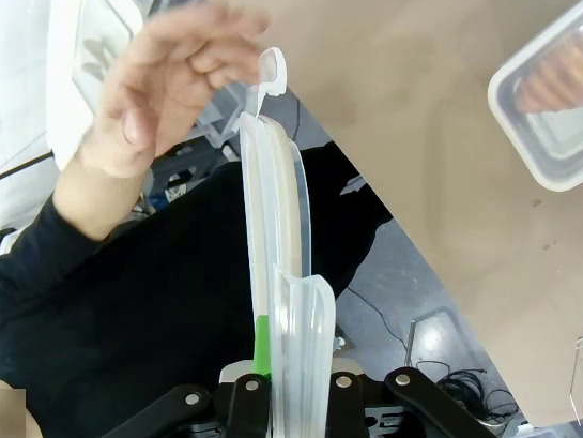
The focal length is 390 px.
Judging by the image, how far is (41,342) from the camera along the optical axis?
44.1 cm

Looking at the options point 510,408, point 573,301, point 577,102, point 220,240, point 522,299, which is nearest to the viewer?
point 577,102

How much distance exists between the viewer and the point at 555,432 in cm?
135.5

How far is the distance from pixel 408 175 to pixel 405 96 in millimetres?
104

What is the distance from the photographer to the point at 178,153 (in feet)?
7.122

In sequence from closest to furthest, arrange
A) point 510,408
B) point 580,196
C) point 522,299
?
point 580,196, point 522,299, point 510,408

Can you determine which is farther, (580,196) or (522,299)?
(522,299)

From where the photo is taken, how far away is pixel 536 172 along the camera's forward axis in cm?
32.7

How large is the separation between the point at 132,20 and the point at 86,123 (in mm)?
526

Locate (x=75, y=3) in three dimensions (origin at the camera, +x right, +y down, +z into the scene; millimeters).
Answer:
(-618, -633, 881)

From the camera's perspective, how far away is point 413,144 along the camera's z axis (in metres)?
0.471

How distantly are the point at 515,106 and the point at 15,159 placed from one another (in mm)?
2750

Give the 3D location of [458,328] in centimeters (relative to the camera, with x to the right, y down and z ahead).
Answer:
(77.4, 49.6, 163.1)

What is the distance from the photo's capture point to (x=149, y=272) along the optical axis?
0.535 metres

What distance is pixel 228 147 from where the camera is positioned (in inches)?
84.97

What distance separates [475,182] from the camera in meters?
0.437

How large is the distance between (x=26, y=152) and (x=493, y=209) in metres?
2.688

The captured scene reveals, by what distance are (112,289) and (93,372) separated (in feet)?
0.399

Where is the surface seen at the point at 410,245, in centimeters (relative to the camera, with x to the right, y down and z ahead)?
(51.7, 11.4, 163.3)

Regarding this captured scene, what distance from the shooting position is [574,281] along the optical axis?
388 millimetres

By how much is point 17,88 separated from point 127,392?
2111 mm

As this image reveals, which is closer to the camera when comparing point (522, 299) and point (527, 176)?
point (527, 176)

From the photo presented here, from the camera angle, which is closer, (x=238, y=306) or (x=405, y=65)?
(x=405, y=65)
